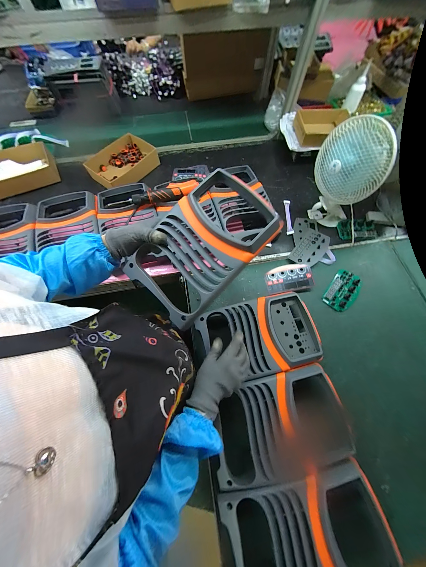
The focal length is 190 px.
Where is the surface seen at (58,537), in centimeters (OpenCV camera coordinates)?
(-10.6, 17.5, 13.1)

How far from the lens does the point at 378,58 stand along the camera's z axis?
0.964 meters

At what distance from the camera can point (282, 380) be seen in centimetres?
46.5

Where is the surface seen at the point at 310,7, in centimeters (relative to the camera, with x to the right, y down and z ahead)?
(31.3, -88.6, 61.1)

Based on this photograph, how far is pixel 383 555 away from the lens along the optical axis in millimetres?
367

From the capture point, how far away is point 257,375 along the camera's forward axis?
478mm

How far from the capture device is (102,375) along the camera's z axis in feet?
0.649

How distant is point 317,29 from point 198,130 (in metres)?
0.560

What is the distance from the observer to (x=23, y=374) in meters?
0.145

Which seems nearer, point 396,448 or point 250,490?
point 250,490

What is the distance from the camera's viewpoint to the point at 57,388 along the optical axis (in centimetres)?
15.6

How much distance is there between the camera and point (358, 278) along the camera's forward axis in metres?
0.621

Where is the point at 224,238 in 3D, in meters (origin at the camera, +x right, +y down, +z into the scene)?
(0.023, -0.089, 0.379)

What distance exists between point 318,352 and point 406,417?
0.288 metres

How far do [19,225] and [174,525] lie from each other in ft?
2.864

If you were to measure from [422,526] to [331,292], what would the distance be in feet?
1.736

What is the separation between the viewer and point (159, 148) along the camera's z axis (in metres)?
0.925

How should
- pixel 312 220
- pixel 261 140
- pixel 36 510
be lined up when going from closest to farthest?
pixel 36 510 → pixel 312 220 → pixel 261 140

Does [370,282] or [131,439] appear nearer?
[131,439]

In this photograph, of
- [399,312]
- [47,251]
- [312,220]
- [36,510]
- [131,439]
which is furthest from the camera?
[312,220]

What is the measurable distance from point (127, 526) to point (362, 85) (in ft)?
4.815

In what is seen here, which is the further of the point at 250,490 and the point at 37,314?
the point at 250,490

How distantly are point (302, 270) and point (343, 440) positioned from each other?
0.444 metres
